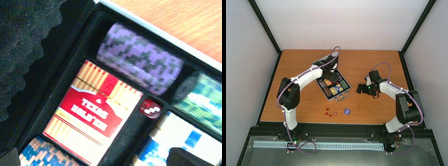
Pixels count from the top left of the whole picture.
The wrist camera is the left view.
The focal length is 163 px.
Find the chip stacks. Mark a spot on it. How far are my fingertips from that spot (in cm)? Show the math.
Where the fingertips would meet: at (93, 157), depth ≈ 9.5 cm
Chip stacks: at (139, 56), depth ≈ 14.0 cm
Ahead = object depth - fingertip depth = 14.0 - 9.5 = 4.5 cm
Right of the fingertips ≈ 4.0 cm
Down from the fingertips ≈ -7.1 cm
Total distance = sqrt(ahead^2 + right^2 + down^2) = sqrt(4.5^2 + 4.0^2 + (-7.1)^2) = 9.3 cm
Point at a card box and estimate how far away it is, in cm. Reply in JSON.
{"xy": [93, 112], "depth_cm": 16.4}
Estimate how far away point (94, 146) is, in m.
0.166
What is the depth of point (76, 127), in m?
0.167
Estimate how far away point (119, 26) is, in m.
0.145
